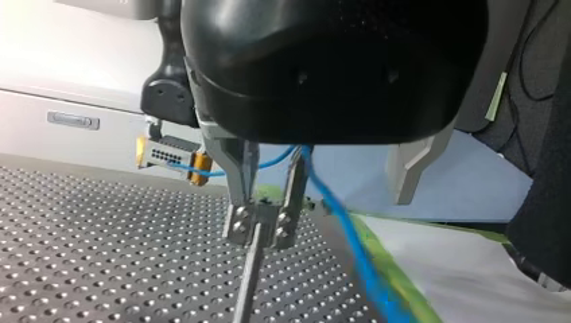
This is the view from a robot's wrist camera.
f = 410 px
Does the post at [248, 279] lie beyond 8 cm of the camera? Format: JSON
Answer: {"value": true}
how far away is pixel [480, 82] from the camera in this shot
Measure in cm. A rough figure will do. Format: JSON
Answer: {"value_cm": 111}
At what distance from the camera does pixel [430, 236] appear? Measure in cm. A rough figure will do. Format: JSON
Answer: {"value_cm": 64}
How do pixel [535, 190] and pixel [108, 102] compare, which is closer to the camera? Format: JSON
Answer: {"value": "pixel [535, 190]"}
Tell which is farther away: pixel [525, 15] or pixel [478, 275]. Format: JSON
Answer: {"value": "pixel [525, 15]"}
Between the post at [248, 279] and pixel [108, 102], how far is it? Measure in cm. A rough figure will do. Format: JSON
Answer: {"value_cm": 96}
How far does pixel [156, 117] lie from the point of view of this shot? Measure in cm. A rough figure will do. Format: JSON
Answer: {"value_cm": 33}
